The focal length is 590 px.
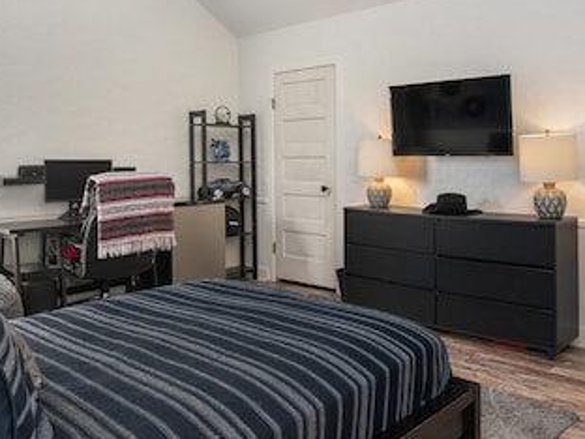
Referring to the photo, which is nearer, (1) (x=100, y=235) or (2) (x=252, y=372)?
(2) (x=252, y=372)

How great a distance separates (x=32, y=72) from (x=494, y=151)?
3424mm

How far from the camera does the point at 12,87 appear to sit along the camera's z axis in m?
4.34

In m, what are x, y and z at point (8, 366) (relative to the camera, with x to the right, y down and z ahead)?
(-0.62, 0.32, 1.37)

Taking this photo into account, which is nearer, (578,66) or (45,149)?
(578,66)

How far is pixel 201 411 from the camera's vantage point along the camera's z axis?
1650 millimetres

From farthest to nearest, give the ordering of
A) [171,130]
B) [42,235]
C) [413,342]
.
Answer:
[171,130] → [42,235] → [413,342]

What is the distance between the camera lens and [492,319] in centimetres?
376

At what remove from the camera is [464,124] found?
404cm

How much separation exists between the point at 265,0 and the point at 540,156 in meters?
2.84

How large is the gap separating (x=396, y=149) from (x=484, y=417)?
2.17 m

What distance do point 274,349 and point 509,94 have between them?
2598 millimetres

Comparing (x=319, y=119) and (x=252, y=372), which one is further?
(x=319, y=119)

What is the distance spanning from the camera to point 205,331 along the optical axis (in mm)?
2291

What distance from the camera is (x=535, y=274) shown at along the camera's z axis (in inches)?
139

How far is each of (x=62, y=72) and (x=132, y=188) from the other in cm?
142

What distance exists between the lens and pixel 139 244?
393 cm

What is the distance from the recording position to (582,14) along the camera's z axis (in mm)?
3595

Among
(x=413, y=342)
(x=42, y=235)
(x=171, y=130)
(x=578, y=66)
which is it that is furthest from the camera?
(x=171, y=130)

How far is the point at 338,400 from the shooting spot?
1832 mm

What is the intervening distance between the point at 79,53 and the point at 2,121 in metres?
0.81

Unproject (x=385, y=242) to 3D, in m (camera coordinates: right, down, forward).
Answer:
(0.67, 0.16, 4.27)

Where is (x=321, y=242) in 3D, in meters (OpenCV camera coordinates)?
(0.27, 0.20, 5.38)
